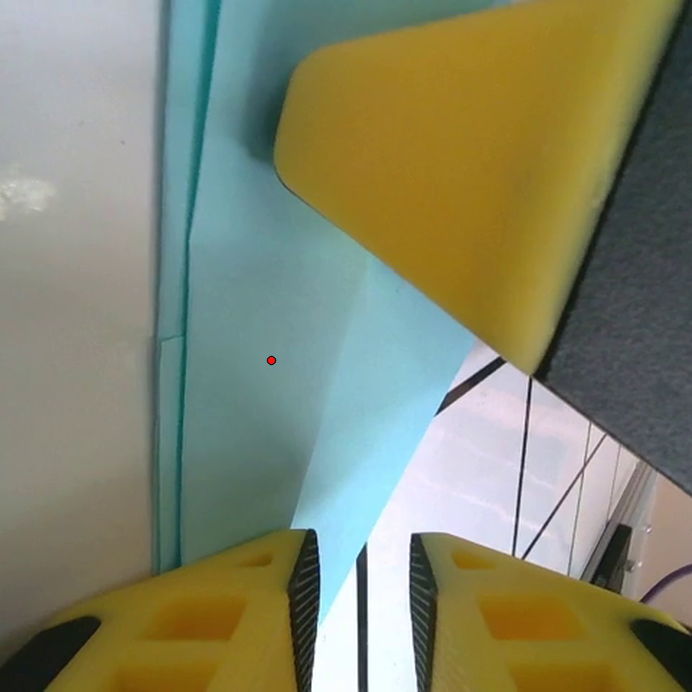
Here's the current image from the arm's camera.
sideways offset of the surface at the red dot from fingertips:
Left by 1.4 cm.
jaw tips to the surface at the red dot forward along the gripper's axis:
0.9 cm.
